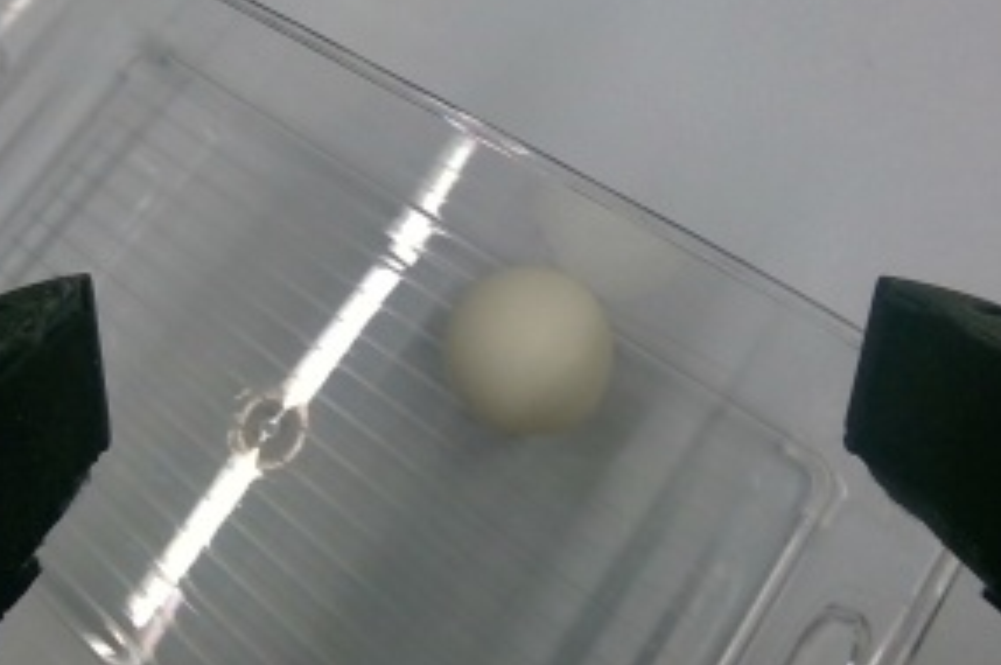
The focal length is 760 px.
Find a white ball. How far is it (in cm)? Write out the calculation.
Position in the image: (530, 344)
Edges: (528, 267), (528, 432)
Apparent size = 432 − 267 = 165 px
Physical size ≈ 3.8 cm
Distance = focal length × physical size / apparent size = 760 × 3.8 / 165 = 17.5 cm
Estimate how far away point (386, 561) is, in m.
0.203
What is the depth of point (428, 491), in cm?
20.6
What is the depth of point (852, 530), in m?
0.185
